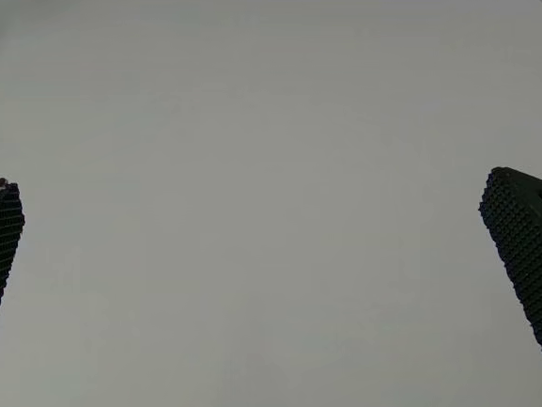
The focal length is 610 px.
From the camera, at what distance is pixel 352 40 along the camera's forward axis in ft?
1.64

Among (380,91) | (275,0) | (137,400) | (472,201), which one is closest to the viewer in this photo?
(137,400)

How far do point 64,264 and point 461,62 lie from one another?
12.75 inches

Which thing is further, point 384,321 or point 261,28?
point 261,28

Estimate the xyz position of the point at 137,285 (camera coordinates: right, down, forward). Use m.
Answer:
(-0.068, 0.042, 0.307)

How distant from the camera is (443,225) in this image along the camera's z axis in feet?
1.12

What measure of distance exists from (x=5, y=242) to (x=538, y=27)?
503 millimetres

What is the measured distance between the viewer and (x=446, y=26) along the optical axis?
517mm

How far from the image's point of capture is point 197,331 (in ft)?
0.94

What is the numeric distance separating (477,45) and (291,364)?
0.33m

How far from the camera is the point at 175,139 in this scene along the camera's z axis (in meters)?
0.40

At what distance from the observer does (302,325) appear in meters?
0.29

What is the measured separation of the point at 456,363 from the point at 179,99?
261 mm

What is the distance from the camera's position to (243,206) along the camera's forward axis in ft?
1.15

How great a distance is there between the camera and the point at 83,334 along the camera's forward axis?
0.28m

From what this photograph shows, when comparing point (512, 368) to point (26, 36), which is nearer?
point (512, 368)

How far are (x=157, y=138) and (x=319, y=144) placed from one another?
0.347 ft

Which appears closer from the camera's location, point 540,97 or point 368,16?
point 540,97

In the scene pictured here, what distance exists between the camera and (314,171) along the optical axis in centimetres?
37.3

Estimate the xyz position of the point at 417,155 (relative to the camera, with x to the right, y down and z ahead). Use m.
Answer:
(0.088, -0.029, 0.385)

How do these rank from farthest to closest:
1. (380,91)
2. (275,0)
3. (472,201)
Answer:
1. (275,0)
2. (380,91)
3. (472,201)

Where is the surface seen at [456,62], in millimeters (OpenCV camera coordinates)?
(135, -104, 471)

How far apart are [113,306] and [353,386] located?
0.395 feet
